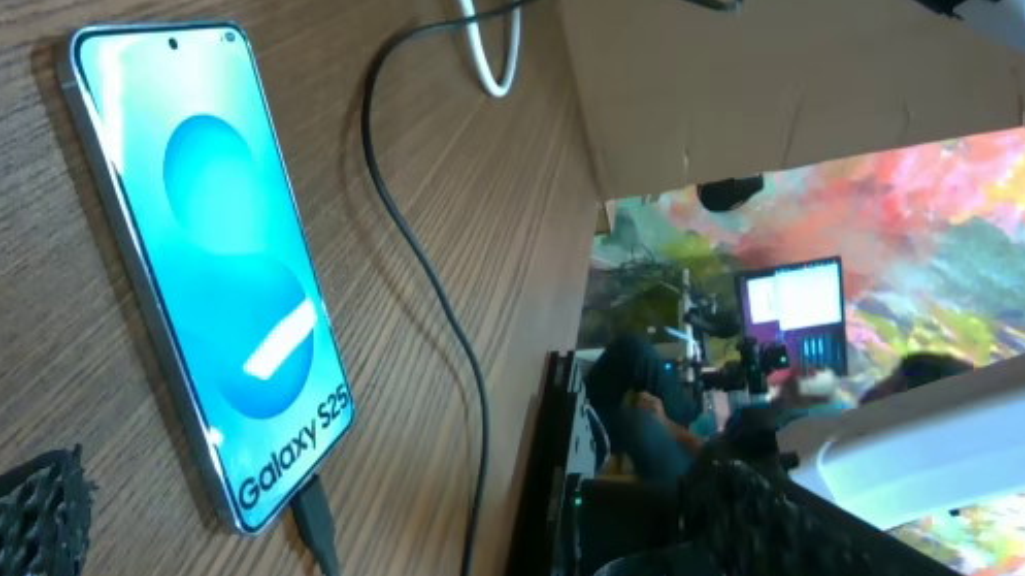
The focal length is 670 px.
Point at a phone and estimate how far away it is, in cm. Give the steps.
Position in the image: (161, 79)
Opposite edges: (141, 26), (304, 483)
Span in pixels = √((304 - 141)² + (483 - 26)²) = 485 px
Actual span ≈ 14.4 cm
Depth = focal length × actual span / span in pixels = 670 × 14.4 / 485 = 19.9 cm
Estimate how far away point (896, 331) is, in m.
2.277
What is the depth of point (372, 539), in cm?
26.4
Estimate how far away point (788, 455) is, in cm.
37.0
